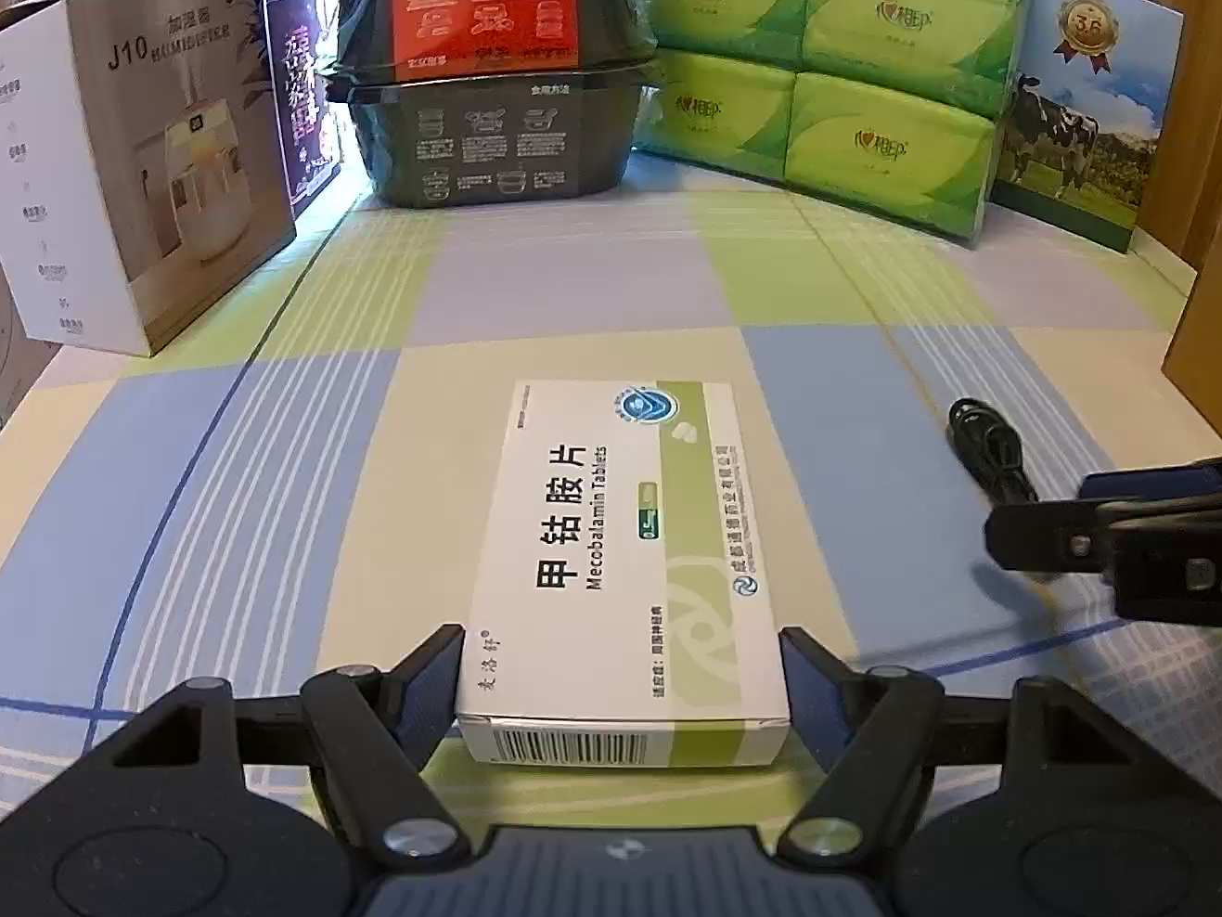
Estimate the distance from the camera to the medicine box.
That's 6.1 in.
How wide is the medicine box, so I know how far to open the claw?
2.6 in wide.
